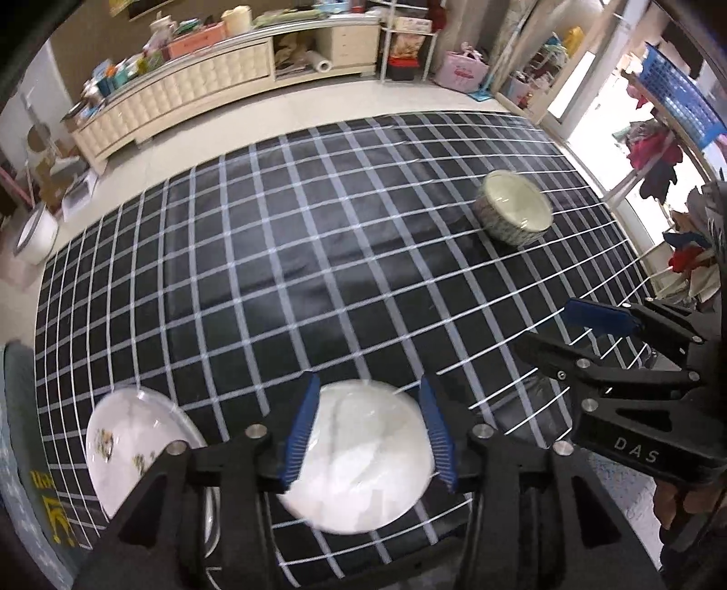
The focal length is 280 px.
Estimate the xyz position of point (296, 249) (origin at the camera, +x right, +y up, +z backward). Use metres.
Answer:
(-0.079, 0.062, -0.300)

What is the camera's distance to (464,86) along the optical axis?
124.4 centimetres

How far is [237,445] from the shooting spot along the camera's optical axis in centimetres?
6.8

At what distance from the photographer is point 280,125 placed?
101.4 cm

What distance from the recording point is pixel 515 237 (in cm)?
29.0

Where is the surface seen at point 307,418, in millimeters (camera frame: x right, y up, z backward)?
(-22, -42, -95)

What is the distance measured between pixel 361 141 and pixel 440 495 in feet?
1.557

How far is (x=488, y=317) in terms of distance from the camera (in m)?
0.291

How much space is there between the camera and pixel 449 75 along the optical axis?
1191 millimetres

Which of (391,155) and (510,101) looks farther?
(510,101)

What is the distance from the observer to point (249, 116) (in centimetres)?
103.7

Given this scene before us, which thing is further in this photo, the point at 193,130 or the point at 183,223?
the point at 193,130

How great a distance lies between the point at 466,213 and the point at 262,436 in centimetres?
35.5

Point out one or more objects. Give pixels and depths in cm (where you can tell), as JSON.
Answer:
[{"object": "white grid", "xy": [317, 272], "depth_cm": 29.2}, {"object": "patterned bowl", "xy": [514, 213]}]

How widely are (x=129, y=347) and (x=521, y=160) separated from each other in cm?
67.6

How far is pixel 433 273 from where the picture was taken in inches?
11.94

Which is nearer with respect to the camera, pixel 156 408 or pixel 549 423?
pixel 156 408

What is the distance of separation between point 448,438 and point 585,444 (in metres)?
0.059
